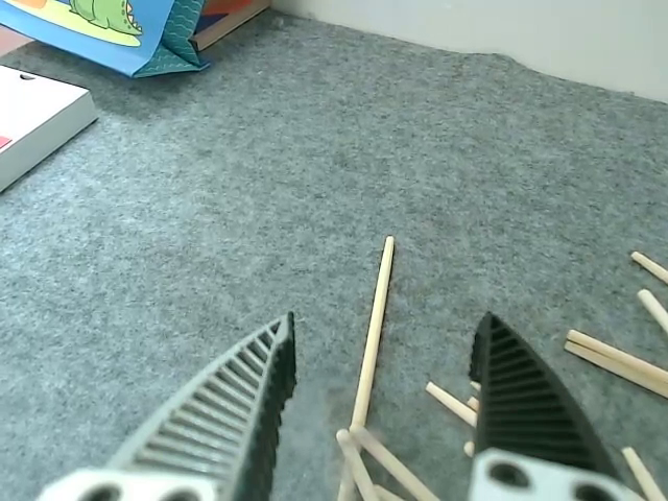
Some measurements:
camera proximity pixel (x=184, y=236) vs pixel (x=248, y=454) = Pixel (x=248, y=454)
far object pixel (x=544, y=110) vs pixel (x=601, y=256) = Pixel (x=544, y=110)
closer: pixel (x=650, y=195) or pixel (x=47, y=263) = Pixel (x=47, y=263)
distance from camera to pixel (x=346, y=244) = 10.5 inches
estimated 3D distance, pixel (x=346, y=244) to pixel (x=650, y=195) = 7.9 inches
